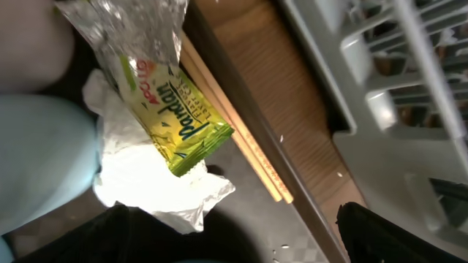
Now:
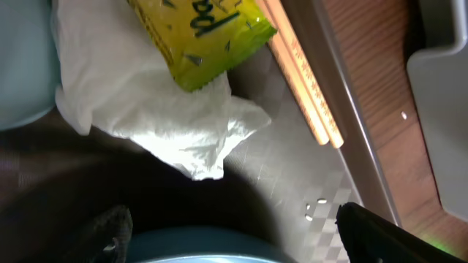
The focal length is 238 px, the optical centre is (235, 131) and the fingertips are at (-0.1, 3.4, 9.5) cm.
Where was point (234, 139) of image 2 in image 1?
[211, 203]
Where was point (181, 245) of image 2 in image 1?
out of view
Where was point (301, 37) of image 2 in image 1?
[252, 130]
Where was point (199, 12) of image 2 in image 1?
[184, 125]
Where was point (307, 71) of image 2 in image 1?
[259, 152]
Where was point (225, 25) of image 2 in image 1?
[201, 130]
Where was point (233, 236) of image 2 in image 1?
out of view
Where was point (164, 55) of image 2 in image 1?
[163, 155]
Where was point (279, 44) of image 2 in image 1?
[237, 136]
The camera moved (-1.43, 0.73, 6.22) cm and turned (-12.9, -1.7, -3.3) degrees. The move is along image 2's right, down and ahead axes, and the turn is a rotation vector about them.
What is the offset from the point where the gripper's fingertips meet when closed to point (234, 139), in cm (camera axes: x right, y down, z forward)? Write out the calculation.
Match in image 1: (211, 203)
Lens distortion: small
Without the rotation = (211, 203) rotated by (12.9, 1.7, 3.3) degrees = (217, 146)
Parallax in x = 217 − 234 = -17 px
Pixels from centre = 217 − 235 = -18 px
Depth = (focal length × move right − pixels from centre × move ahead) ÷ parallax = (238 × (-1.43) − (-18) × 6.22) ÷ (-17) = (-340.34 − (-111.96)) ÷ (-17) = -228.38 ÷ (-17) = 13.4 cm
Right of the camera = (x − centre x) × depth ÷ focal length = (234 − 235) × 13.4 ÷ 238 = -0.1 cm
Down from the camera = (y − centre y) × depth ÷ focal length = (139 − 131) × 13.4 ÷ 238 = 0.5 cm
From the fingertips = (right, down, depth) − fingertips = (-0.1, 0.5, 13.4) − (-0.1, 3.4, 9.5) = (0.0, -2.9, 3.9) cm
Would the fingertips close on that exact spot? no
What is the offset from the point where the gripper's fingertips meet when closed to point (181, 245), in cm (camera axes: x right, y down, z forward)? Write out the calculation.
Match in image 1: out of view, so can't triangulate
Depth ≈ 11.7 cm
Right of the camera = (x − centre x) × depth ÷ focal length = (181 − 235) × 11.7 ÷ 238 = -2.7 cm
Down from the camera = (y − centre y) × depth ÷ focal length = (245 − 131) × 11.7 ÷ 238 = 5.6 cm
From the fingertips = (right, down, depth) − fingertips = (-2.7, 5.6, 11.7) − (-0.1, 3.4, 9.5) = (-2.6, 2.2, 2.2) cm
Would the fingertips close on that exact spot? no
